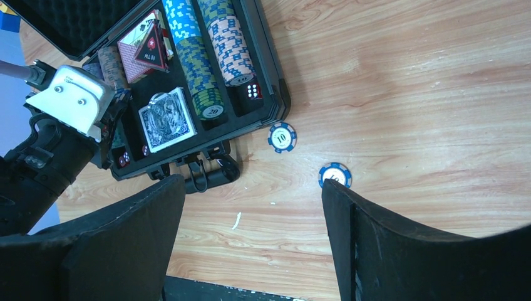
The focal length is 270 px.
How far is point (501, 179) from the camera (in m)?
0.249
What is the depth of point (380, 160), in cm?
29.8
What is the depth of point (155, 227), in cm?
11.0
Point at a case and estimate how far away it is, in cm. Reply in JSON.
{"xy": [83, 25], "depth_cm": 42.2}
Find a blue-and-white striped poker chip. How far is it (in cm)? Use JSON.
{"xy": [334, 170], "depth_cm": 32.1}
